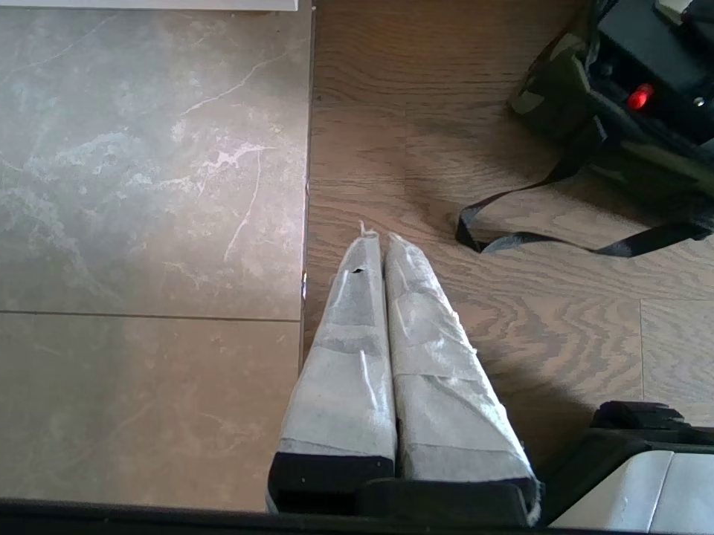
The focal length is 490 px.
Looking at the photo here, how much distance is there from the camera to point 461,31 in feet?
2.239

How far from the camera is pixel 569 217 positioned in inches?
25.67

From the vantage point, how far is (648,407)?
1.781 feet

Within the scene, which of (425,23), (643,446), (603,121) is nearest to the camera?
(643,446)

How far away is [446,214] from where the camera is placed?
2.130ft

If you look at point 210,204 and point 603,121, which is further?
point 210,204

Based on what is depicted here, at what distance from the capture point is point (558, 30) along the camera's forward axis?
27.01 inches

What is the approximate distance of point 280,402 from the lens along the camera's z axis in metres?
0.605

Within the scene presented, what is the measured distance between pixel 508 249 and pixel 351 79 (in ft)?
1.040

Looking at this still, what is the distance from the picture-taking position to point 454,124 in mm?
665

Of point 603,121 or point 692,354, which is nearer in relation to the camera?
point 603,121

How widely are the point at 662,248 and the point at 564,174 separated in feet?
0.558

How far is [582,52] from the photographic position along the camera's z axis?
1.703 feet

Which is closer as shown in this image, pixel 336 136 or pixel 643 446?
pixel 643 446

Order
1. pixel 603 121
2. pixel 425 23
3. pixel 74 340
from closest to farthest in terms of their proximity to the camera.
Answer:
pixel 603 121 < pixel 74 340 < pixel 425 23

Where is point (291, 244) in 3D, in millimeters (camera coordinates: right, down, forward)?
(-85, -30, 636)

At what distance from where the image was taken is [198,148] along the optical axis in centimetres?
64.7

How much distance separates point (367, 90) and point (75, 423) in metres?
0.588

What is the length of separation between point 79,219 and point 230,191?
20.5cm

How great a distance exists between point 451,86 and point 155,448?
24.42 inches

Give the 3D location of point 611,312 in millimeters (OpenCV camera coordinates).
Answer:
(335, 59, 639)

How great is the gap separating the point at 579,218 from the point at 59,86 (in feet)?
2.414

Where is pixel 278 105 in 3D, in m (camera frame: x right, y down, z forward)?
(-0.107, -0.223, 0.661)
